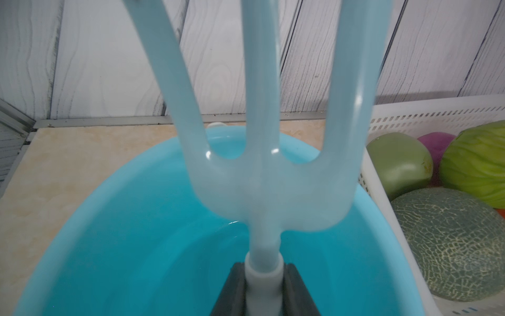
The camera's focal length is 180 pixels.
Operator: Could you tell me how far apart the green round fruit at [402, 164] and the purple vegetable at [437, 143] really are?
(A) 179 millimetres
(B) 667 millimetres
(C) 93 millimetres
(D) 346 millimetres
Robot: C
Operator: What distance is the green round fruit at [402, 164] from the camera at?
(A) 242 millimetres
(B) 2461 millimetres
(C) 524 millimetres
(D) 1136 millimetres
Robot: A
